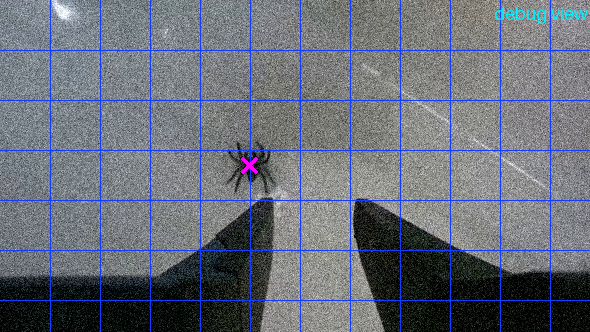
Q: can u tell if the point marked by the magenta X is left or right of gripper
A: Left.
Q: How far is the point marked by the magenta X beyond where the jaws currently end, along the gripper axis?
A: 7.6 centimeters.
